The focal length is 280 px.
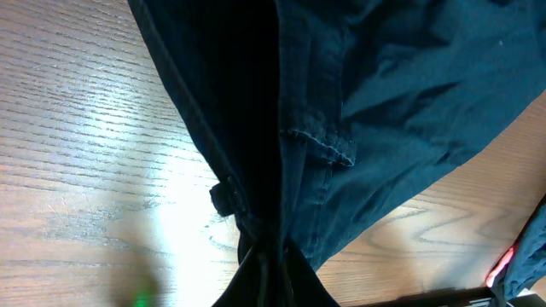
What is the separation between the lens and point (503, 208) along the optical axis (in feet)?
1.422

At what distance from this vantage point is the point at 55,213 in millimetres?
202

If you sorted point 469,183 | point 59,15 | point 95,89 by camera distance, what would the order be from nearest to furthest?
point 59,15 → point 95,89 → point 469,183

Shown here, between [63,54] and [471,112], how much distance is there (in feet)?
1.159

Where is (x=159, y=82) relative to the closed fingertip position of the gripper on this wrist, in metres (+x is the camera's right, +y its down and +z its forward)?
(-0.075, -0.080, 0.084)

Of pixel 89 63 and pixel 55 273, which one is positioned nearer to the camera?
pixel 89 63

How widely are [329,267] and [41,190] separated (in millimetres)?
309

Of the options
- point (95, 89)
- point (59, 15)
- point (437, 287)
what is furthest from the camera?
point (437, 287)

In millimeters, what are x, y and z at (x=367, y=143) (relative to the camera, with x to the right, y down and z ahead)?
(83, -10, 250)

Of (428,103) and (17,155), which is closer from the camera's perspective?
(17,155)

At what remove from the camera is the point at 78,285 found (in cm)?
24.2

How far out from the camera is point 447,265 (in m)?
0.475

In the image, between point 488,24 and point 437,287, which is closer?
point 488,24

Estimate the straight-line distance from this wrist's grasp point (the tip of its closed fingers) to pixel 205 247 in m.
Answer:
0.194

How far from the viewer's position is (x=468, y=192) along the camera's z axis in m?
0.373

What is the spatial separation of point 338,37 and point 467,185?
29.2 centimetres

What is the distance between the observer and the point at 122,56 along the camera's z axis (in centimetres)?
16.5

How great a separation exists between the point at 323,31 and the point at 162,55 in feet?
0.353

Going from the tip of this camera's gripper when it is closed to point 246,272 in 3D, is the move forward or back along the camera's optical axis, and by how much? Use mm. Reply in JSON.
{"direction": "back", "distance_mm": 27}

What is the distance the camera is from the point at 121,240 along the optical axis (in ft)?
0.763

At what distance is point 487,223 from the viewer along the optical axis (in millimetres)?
441

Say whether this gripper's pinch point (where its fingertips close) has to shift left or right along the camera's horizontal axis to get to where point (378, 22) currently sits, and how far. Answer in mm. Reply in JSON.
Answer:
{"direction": "right", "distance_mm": 79}

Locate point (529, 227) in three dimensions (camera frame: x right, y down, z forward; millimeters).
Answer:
(449, 129, 485)

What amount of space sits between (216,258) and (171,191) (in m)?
0.098

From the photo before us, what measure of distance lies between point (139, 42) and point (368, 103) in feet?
0.590

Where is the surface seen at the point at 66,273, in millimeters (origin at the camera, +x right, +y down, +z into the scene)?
(-176, 101, 232)

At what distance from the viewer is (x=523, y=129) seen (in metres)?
0.339
